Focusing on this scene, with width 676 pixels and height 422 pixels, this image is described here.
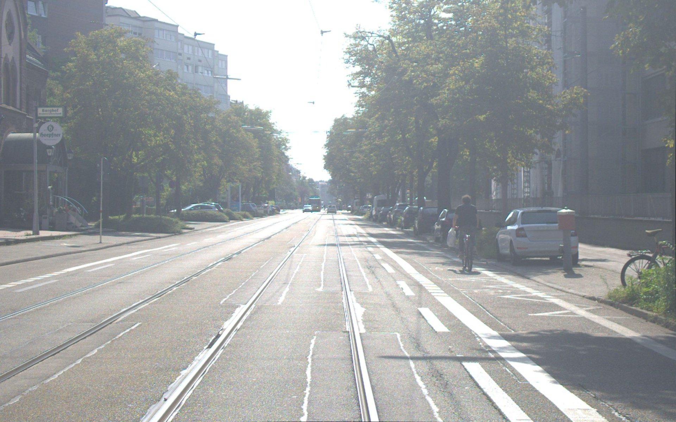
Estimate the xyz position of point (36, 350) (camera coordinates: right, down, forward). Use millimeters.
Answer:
(-3041, 1448, 12251)

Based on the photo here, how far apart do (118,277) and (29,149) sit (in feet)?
101

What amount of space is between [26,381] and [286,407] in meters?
2.60

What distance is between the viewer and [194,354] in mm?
11908

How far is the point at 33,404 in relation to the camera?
900 centimetres

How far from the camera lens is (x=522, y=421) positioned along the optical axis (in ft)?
27.5

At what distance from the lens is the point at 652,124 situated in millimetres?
69746

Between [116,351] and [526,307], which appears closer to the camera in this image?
[116,351]

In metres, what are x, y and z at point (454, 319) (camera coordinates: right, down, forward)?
(1.53, 1.46, 15.65)

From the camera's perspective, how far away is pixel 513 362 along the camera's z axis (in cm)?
1159

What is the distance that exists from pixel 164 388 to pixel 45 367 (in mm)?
1850

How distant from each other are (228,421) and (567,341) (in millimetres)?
6201

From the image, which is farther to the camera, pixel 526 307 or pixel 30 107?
pixel 30 107

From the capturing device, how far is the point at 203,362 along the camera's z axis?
1154 cm

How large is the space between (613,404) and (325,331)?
5339 millimetres

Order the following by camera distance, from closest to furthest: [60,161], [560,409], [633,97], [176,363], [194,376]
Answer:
1. [560,409]
2. [194,376]
3. [176,363]
4. [60,161]
5. [633,97]

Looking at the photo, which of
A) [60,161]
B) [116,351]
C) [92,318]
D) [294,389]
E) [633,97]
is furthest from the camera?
[633,97]

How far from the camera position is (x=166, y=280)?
74.5 ft

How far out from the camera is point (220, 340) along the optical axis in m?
13.3

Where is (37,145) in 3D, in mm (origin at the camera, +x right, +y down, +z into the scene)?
(-13090, -2670, 52882)

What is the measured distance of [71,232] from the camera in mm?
47833

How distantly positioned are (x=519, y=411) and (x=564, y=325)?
21.4 feet
